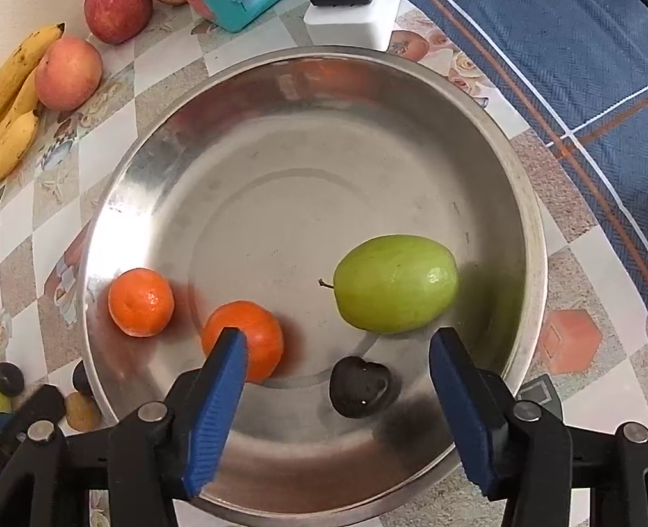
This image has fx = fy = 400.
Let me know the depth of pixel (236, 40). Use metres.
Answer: Roughly 0.257 m from the viewpoint.
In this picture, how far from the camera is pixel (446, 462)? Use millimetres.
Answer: It's about 121 mm away.
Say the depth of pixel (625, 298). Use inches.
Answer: It's roughly 5.5 in from the lens.
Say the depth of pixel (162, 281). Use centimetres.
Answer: The camera is 19.4 cm from pixel (162, 281).
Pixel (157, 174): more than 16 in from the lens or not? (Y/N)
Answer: N
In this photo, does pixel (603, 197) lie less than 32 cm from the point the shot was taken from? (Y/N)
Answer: Y
